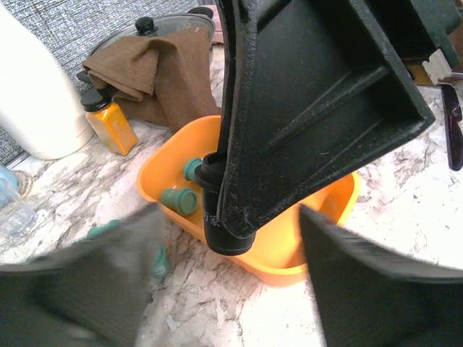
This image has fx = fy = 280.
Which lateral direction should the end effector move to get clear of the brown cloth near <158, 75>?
right
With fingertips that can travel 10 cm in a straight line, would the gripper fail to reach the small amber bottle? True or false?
true
